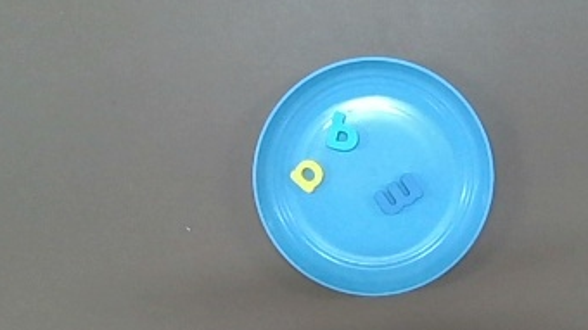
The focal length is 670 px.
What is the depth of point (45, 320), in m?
0.601
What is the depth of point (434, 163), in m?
0.562
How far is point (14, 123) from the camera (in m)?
0.575
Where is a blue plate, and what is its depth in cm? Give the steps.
Position in the image: (374, 177)
Opposite edges: (289, 92), (458, 261)
Size in the image = sqrt((458 - 289)^2 + (261 - 92)^2) = 239 px
Actual size ≈ 19.6 cm
Depth = focal length * actual size / size in the image = 670 * 19.6 / 239 = 54.9 cm
